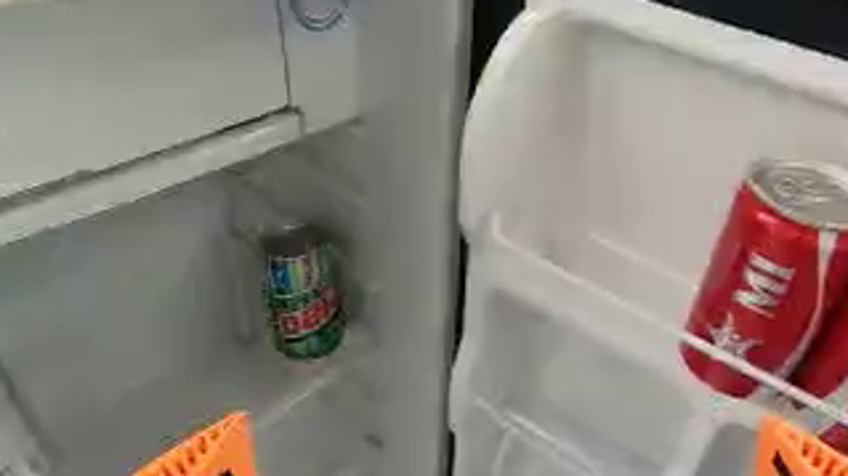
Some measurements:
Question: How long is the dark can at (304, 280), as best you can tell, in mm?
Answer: That's around 119 mm.

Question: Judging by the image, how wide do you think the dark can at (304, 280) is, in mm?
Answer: Close to 57 mm.

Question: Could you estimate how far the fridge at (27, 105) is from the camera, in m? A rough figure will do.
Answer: About 0.29 m.

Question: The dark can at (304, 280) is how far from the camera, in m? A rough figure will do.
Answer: 0.52 m or so.

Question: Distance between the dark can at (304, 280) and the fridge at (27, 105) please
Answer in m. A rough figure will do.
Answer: About 0.25 m.

